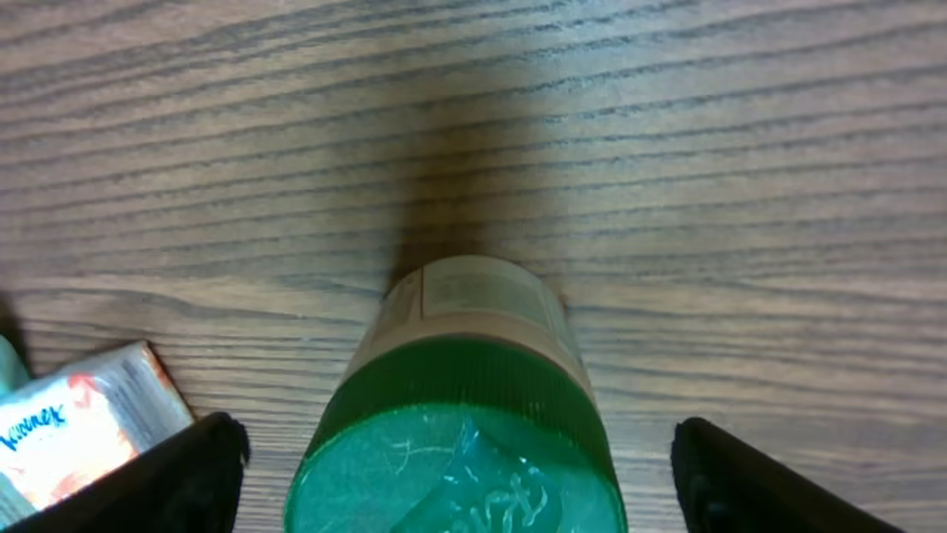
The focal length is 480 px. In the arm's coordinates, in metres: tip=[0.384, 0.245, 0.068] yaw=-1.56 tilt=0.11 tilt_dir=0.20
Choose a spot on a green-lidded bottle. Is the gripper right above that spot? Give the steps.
Green-lidded bottle: at (459, 449)
Going straight down, the gripper lands at: (468, 440)
Error right in the image ≈ -0.002 m
Error up in the image ≈ 0.009 m
Image right, in the arm's axes = (cos(yaw), sin(yaw)) = (cos(-1.56), sin(-1.56)) = (0.011, -1.000)
Image up, in the arm's axes = (-sin(yaw), cos(yaw)) = (1.000, 0.011)
Move = error right · image right + error up · image up = -0.002 · (0.011, -1.000) + 0.009 · (1.000, 0.011) = (0.009, 0.002) m
Target = tip + move = (0.384, 0.245) + (0.009, 0.002) = (0.393, 0.247) m
Distance to move = √(0.009² + 0.002²) = 0.009 m
Lined up (within 0.02 m)? 0.009 < 0.02, so yes
